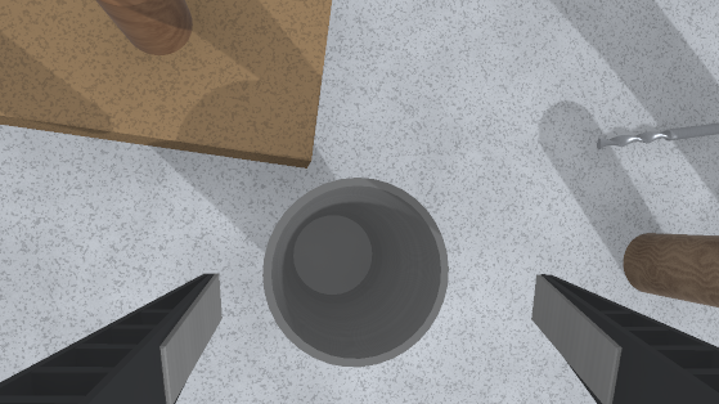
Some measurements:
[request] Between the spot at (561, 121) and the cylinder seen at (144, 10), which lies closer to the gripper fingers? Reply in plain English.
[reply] Of the spot at (561, 121) and the cylinder seen at (144, 10), the one with less distance to the fingertips is the cylinder seen at (144, 10).
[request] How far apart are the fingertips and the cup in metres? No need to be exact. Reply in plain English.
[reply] Measured at the fingertips, my distance to the cup is 0.09m.
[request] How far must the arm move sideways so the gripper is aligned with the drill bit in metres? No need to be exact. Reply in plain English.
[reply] The left/right displacement of the drill bit relative to the tool tip is 0.18m to the right.
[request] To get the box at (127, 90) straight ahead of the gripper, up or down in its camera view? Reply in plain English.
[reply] To point straight at the box, the robot's hand shifts in its camera picture up.
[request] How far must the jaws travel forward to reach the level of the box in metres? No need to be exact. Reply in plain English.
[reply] The fingertips would come level with the box after a forward move of 0.07m.
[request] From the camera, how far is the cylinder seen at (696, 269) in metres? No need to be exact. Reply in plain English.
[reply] Seen from the camera, the cylinder seen at (696, 269) lies at a depth of 0.22m.
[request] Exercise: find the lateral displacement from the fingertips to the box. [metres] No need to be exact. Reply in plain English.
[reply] Laterally, the box lies away from the gripper tips by 0.10m to the left.
